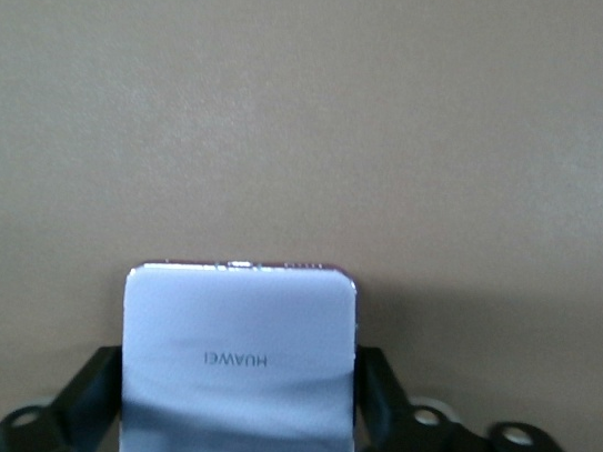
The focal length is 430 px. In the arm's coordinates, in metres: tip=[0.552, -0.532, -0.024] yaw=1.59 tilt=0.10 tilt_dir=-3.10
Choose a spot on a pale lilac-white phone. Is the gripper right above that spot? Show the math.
Pale lilac-white phone: at (240, 348)
Spot straight below the gripper: (240, 359)
Offset right in the picture: about 0.002 m
Offset up in the picture: about 0.016 m
Picture right, in the arm's axes = (cos(yaw), sin(yaw)) = (cos(1.59), sin(1.59)) = (-0.019, 1.000)
Picture up, in the arm's axes = (-sin(yaw), cos(yaw)) = (-1.000, -0.019)
Move = offset right * picture right + offset up * picture up = 0.002 * (-0.019, 1.000) + 0.016 * (-1.000, -0.019) = (-0.016, 0.002) m
Goal = tip + move = (0.552, -0.532) + (-0.016, 0.002) = (0.536, -0.530) m
Distance to move = sqrt((-0.016)^2 + 0.002^2) = 0.016 m
Lined up (within 0.02 m)? 0.016 < 0.02, so yes
